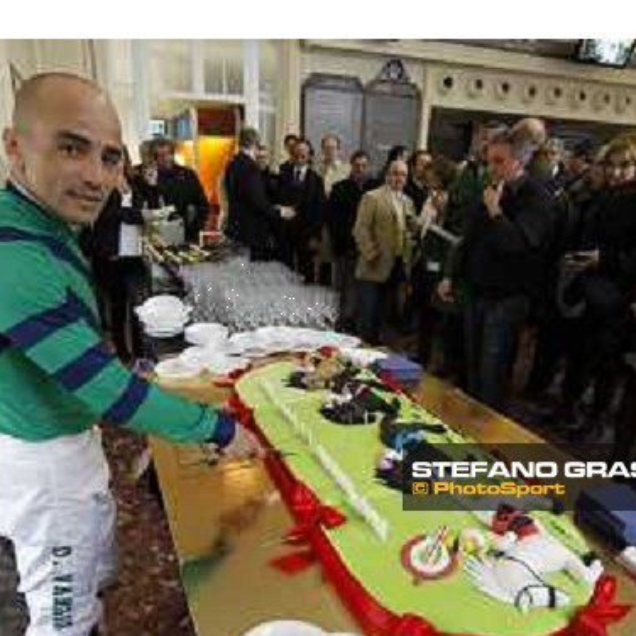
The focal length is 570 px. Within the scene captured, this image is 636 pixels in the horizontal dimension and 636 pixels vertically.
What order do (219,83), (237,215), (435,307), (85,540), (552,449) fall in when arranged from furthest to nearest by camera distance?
(219,83) > (237,215) > (435,307) > (552,449) > (85,540)

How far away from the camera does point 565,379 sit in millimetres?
3198

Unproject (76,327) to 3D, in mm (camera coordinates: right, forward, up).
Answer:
(-389, 908, -16)

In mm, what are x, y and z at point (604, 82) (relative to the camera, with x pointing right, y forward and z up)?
(3794, 8038, 3096)

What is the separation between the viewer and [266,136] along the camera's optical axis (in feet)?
22.0

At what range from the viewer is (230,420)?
3.52ft

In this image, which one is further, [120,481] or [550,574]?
[120,481]

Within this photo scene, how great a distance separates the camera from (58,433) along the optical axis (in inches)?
40.3

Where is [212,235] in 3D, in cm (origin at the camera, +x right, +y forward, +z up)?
(-69, 376, 53)

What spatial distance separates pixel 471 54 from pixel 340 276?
4.06 metres

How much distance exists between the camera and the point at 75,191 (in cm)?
99

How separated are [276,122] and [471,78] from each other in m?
2.54

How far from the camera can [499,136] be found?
2.51 meters

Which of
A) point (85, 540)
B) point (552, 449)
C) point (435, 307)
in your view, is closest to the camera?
point (85, 540)

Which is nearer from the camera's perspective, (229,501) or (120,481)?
(229,501)

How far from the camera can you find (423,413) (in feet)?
4.92

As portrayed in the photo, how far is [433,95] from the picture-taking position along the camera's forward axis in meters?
7.06

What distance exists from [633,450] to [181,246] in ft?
9.00

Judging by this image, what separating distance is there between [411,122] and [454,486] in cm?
644

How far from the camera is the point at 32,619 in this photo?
1096 mm

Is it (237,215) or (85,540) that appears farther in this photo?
(237,215)

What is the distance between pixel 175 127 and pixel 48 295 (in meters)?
6.80

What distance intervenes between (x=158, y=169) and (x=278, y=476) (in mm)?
3330
